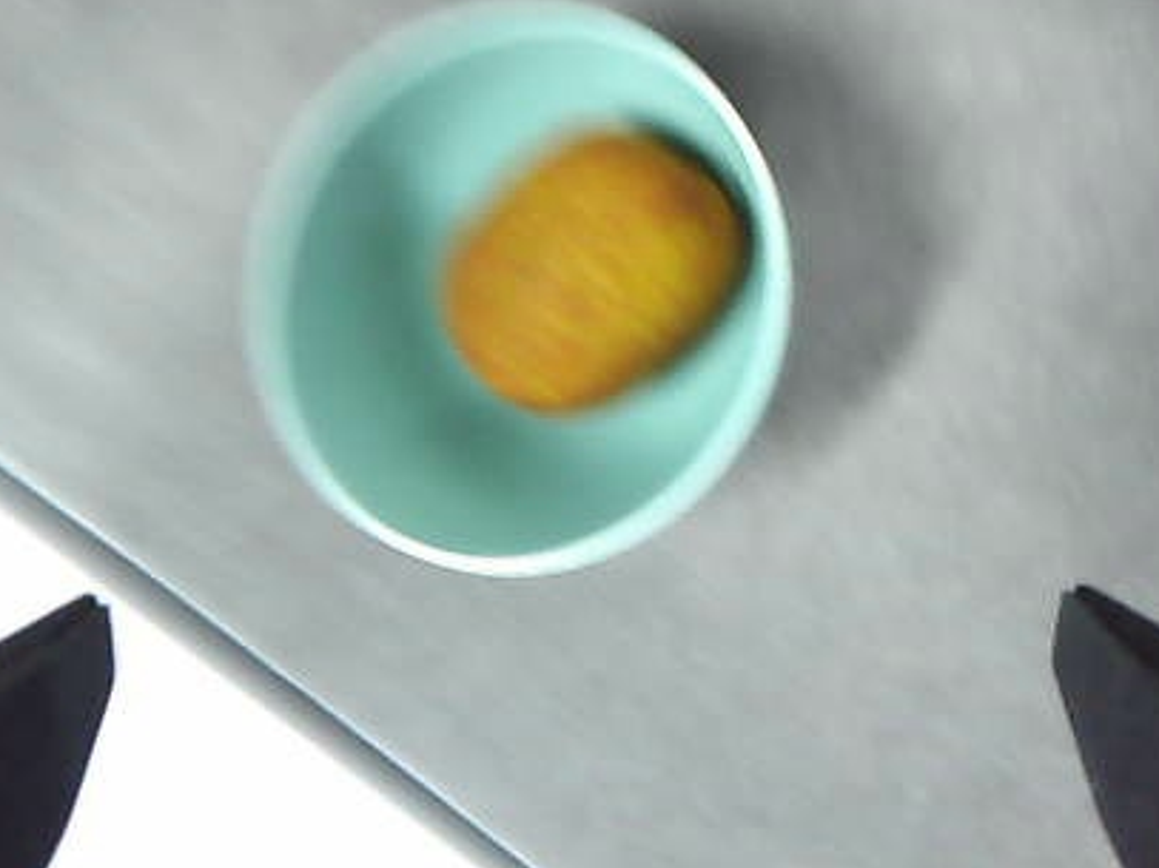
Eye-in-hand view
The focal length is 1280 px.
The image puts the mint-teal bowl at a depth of 305 millimeters.
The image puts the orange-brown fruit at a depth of 273 millimeters.
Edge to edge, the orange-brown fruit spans 68 millimeters.
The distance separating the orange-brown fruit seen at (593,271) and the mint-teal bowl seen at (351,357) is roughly 68 millimeters.
